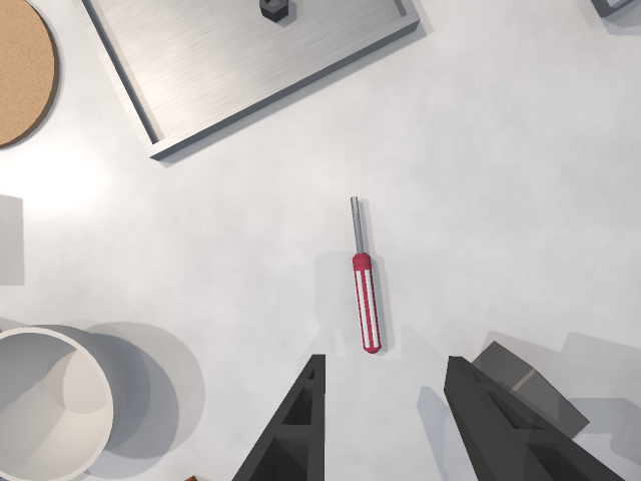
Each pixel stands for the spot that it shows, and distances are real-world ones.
- What distance separates the point at [132, 387] from the point at [253, 331]?
- approx. 90 mm
- Depth of the screwdriver at [365, 290] from the viewer?
- approx. 184 mm
- Estimate the real-world distance between the point at [533, 232] and the nut at [274, 11].
- approx. 205 mm
- what depth is the point at [606, 431] at
- approx. 195 mm
